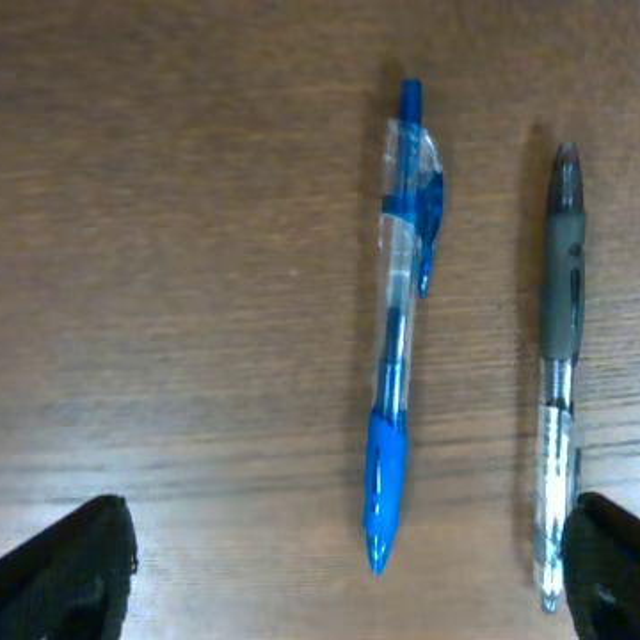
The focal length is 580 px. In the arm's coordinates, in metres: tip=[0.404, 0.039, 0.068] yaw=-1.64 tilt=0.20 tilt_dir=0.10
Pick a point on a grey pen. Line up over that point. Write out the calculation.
Grey pen: pixel (560, 296)
Going straight down, the gripper lands at: (367, 367)
Gap right in the picture ≈ 0.051 m
Gap up in the picture ≈ 0.025 m
Picture right, in the arm's axes = (cos(yaw), sin(yaw)) = (cos(-1.64), sin(-1.64)) = (-0.069, -0.998)
Picture up, in the arm's axes = (-sin(yaw), cos(yaw)) = (0.998, -0.069)
Move = gap right × picture right + gap up × picture up = 0.051 × (-0.069, -0.998) + 0.025 × (0.998, -0.069) = (0.021, -0.053) m
New position = tip + move = (0.404, 0.039) + (0.021, -0.053) = (0.425, -0.014) m
Distance to move = √(0.021² + (-0.053)²) = 0.057 m
Already lined up (within 0.02 m)? 0.057 ≥ 0.02, so no
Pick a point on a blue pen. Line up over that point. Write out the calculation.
Blue pen: pixel (411, 203)
Going straight down, the gripper lands at: (367, 367)
Gap right in the picture ≈ 0.011 m
Gap up in the picture ≈ 0.048 m
Picture right, in the arm's axes = (cos(yaw), sin(yaw)) = (cos(-1.64), sin(-1.64)) = (-0.069, -0.998)
Picture up, in the arm's axes = (-sin(yaw), cos(yaw)) = (0.998, -0.069)
Move = gap right × picture right + gap up × picture up = 0.011 × (-0.069, -0.998) + 0.048 × (0.998, -0.069) = (0.047, -0.014) m
New position = tip + move = (0.404, 0.039) + (0.047, -0.014) = (0.451, 0.025) m
Distance to move = √(0.047² + (-0.014)²) = 0.049 m
Already lined up (within 0.02 m)? 0.049 ≥ 0.02, so no
